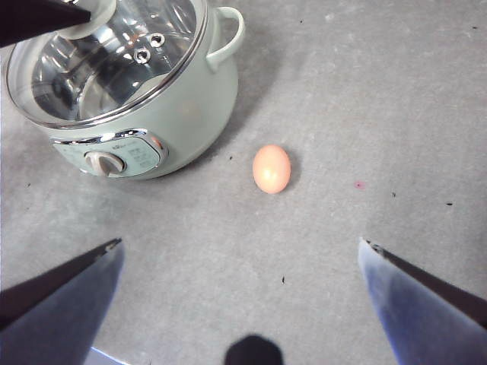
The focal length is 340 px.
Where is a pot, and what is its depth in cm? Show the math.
Position in the image: (194, 98)
Endpoints: (7, 90), (237, 90)
Size in the image = 237 − 7 = 230 px
Real size ≈ 25.0 cm
Depth = focal length × real size / size in the image = 340 × 25.0 / 230 = 37.0 cm
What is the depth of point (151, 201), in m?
0.432
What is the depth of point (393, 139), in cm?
39.0
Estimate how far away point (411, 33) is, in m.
0.444
